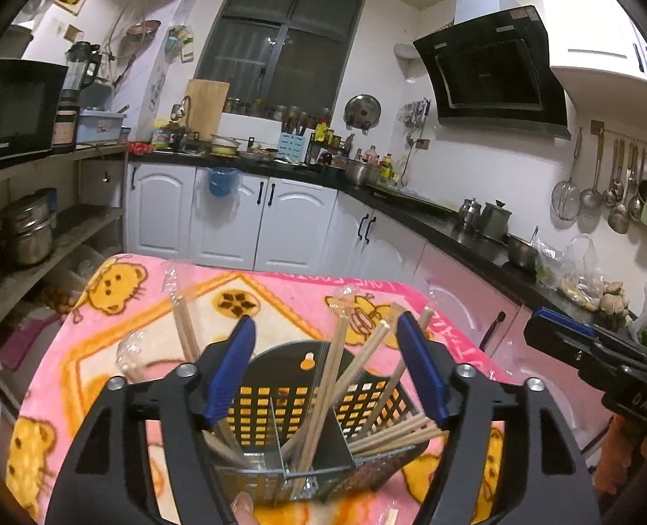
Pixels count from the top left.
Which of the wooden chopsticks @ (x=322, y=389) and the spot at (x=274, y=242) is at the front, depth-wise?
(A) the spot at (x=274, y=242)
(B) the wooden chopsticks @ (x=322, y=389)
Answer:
(B) the wooden chopsticks @ (x=322, y=389)
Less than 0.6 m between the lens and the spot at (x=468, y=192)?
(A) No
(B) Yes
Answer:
(A) No
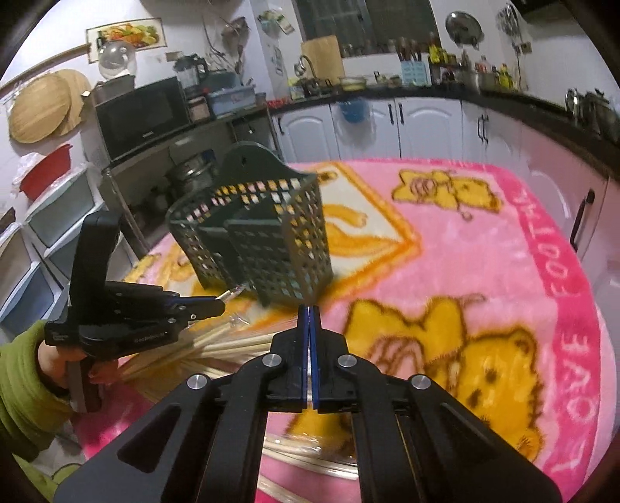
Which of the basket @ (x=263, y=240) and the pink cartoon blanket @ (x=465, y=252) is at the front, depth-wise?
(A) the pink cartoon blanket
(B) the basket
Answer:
(B) the basket
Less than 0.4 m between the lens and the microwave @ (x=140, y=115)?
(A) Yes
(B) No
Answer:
(B) No
